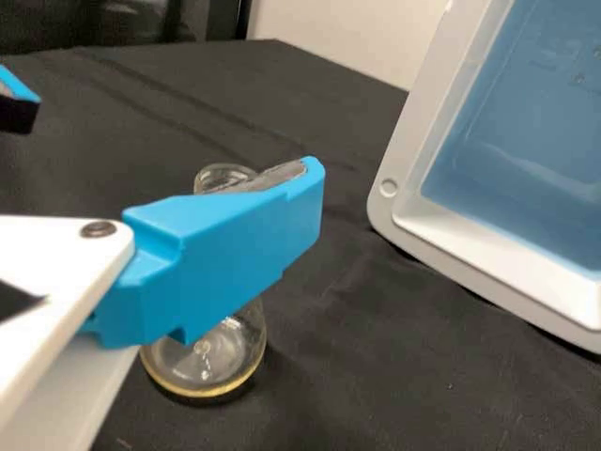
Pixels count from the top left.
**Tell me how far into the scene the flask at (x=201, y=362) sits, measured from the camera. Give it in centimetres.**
24.9 cm.

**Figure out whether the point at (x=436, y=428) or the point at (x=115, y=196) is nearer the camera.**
The point at (x=436, y=428).

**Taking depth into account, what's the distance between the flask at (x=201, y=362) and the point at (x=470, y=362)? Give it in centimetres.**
20.9 cm.

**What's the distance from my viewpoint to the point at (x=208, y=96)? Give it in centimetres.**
66.1 cm.

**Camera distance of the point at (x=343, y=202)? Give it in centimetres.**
48.2 cm.

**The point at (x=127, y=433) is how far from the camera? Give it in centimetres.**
22.5 cm.

